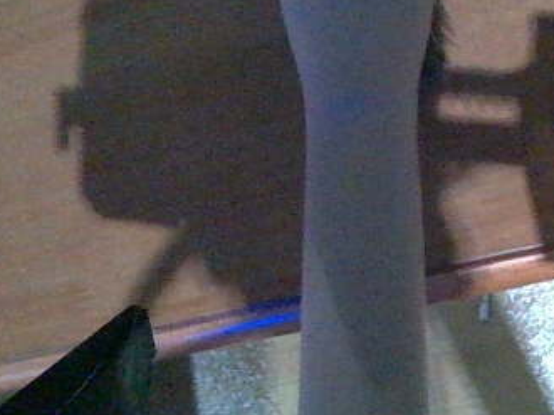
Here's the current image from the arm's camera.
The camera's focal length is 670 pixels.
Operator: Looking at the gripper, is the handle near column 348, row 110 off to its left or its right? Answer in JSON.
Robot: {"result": "left"}
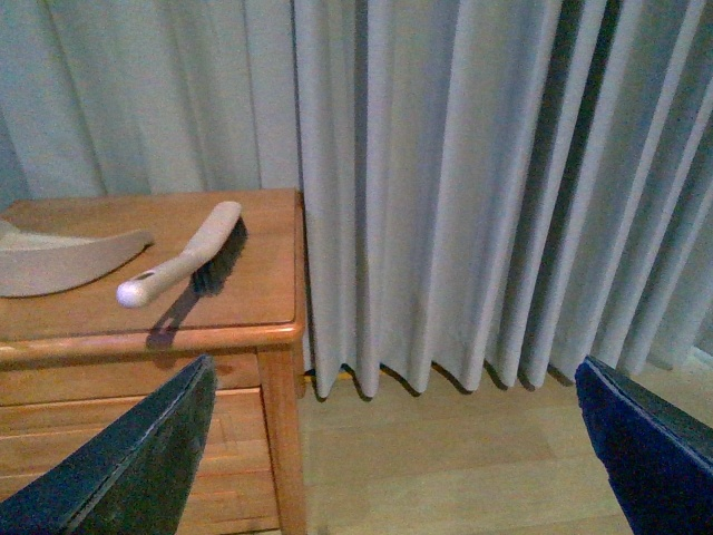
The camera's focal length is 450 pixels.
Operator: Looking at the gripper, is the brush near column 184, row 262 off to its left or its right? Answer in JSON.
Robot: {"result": "left"}
